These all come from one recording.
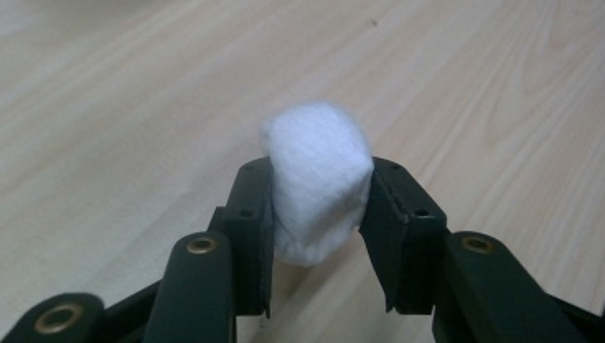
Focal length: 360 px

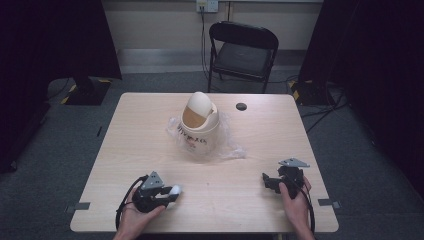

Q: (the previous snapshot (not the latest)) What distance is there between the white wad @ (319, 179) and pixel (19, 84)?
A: roughly 135 mm
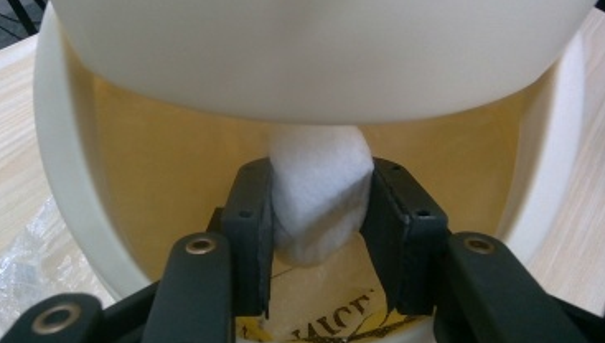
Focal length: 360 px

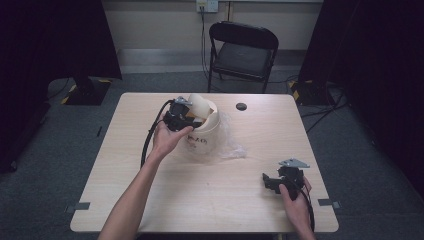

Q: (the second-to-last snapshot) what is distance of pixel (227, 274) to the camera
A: roughly 62 mm
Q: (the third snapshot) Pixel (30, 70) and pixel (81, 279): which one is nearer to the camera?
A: pixel (81, 279)
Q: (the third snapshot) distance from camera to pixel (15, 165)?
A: roughly 228 mm
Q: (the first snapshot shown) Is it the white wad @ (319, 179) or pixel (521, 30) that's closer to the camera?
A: the white wad @ (319, 179)
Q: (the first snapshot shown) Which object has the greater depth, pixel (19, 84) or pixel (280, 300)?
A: pixel (19, 84)
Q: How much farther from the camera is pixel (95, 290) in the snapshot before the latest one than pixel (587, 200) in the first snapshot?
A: 43 mm
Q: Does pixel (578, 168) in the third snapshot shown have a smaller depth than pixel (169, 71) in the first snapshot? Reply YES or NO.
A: NO
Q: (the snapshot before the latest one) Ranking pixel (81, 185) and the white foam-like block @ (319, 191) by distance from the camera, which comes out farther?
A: the white foam-like block @ (319, 191)
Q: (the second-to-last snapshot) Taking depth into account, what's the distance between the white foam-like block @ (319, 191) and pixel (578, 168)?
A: roughly 280 mm
